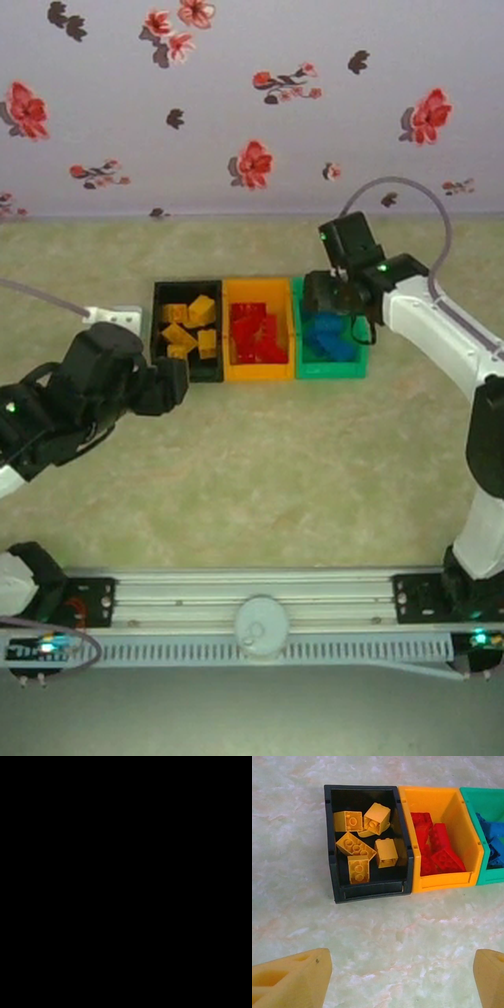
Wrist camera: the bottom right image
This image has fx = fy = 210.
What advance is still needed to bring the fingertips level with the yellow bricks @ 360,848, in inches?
11

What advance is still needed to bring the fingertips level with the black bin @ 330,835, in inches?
8

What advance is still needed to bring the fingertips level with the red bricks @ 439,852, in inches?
11

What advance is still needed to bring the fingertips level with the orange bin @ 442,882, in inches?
9

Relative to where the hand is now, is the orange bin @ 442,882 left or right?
right

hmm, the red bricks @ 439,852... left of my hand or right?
right

